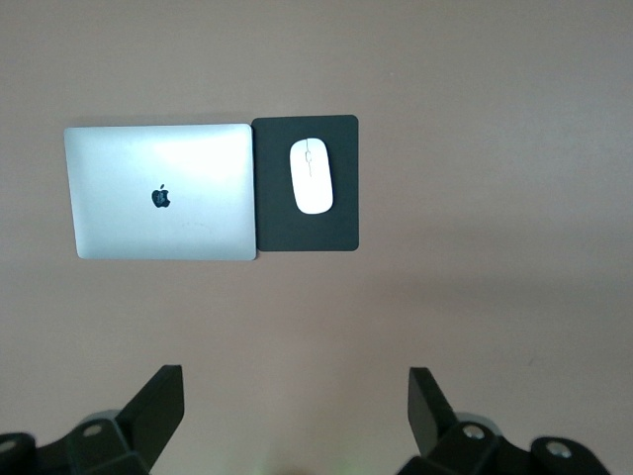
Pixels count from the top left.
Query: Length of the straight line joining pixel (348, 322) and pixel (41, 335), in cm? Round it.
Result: Approximately 54 centimetres.
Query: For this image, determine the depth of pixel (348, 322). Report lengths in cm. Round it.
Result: Approximately 63 centimetres.
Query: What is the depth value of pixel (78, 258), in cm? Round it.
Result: Approximately 64 centimetres.
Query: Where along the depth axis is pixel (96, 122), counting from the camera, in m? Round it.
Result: Approximately 0.60 metres.
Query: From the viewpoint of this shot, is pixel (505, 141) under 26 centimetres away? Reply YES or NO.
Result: NO.
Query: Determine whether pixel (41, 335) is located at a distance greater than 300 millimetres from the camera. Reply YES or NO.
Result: YES.
